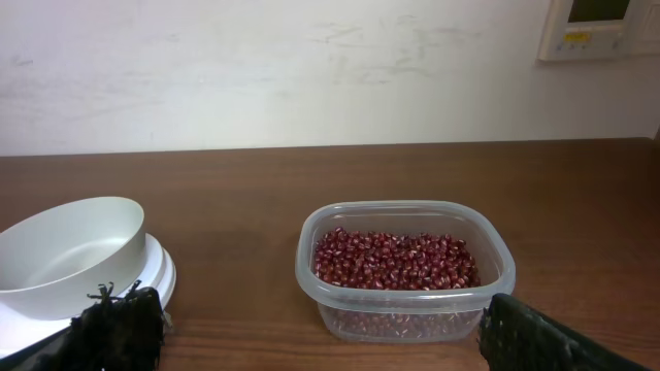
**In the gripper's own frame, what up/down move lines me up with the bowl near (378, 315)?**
4.4 in down

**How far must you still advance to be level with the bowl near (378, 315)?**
4.1 in

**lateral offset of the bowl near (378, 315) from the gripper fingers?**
1.4 in right

